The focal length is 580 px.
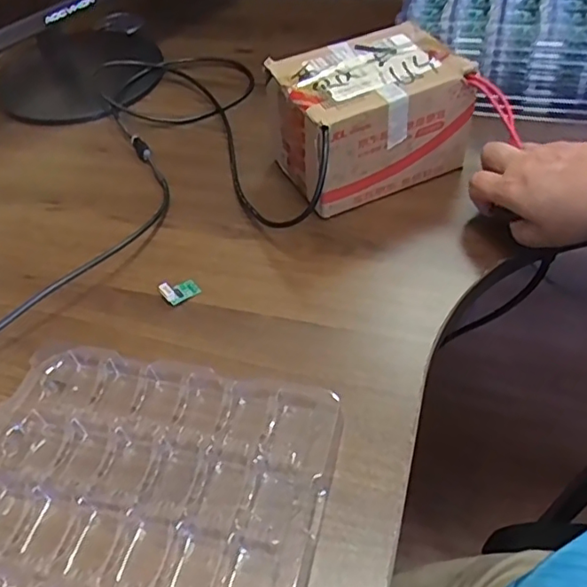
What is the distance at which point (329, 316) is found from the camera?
1.379ft

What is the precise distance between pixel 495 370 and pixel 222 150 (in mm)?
874

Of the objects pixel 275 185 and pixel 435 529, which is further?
pixel 435 529

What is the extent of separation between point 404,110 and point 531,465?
34.75 inches

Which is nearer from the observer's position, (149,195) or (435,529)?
(149,195)

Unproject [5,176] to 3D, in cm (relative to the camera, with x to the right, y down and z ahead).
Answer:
(-27.8, -11.3, 56.2)

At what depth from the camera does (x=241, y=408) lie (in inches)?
14.65

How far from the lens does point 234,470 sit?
1.135 ft

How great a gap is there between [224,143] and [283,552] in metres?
0.387

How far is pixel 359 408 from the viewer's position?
1.225ft

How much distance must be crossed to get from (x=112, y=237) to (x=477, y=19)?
0.381 meters

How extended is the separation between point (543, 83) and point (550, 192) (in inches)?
7.82

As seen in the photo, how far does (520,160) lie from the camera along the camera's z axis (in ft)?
1.369

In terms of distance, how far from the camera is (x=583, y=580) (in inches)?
9.91

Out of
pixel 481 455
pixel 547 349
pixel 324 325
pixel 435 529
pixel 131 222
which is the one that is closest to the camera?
pixel 324 325

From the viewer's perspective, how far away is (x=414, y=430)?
356 millimetres

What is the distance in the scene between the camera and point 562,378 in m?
1.212

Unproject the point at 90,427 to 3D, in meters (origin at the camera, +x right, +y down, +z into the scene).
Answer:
(-0.128, 0.085, 0.367)

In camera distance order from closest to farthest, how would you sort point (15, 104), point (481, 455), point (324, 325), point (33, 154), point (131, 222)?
point (324, 325) → point (131, 222) → point (33, 154) → point (15, 104) → point (481, 455)

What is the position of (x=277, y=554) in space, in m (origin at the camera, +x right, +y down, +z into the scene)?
(-0.009, 0.140, 0.312)

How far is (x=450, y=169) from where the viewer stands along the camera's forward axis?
504 millimetres

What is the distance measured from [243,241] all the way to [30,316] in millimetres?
173

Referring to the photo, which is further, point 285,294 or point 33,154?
point 33,154
